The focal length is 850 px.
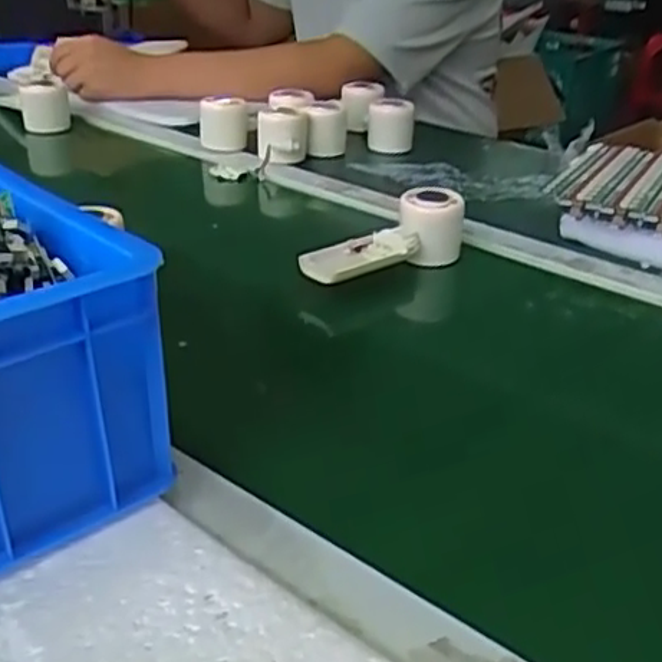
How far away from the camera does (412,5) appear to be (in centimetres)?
121.9

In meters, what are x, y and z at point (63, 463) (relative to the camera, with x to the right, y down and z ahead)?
(-0.124, 0.061, 0.398)

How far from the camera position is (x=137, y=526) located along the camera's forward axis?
414 millimetres

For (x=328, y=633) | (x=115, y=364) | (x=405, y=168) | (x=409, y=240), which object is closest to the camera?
(x=328, y=633)

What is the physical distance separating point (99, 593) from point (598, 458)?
0.408m

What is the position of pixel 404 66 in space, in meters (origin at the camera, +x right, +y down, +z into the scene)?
(0.108, -0.388, 1.255)

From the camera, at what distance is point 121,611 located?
365mm

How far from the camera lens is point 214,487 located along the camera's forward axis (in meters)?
0.452

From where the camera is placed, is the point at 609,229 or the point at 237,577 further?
the point at 609,229

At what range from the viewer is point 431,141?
1.081 metres

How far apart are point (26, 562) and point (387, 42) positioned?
3.276 ft

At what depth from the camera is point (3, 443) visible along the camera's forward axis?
1.212ft

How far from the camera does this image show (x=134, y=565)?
390mm

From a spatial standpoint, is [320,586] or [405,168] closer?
[320,586]

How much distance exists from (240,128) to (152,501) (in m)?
0.666

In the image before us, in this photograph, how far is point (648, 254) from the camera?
73.3cm

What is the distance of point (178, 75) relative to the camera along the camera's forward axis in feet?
3.953

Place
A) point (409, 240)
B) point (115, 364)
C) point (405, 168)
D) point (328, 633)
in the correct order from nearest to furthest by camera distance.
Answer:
point (328, 633)
point (115, 364)
point (409, 240)
point (405, 168)

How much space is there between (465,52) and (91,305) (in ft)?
3.619

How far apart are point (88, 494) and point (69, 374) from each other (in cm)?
6.8

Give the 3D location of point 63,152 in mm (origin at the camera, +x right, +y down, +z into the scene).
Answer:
(-342, -228, 1112)

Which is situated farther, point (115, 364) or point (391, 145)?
point (391, 145)

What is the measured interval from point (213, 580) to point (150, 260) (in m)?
0.146
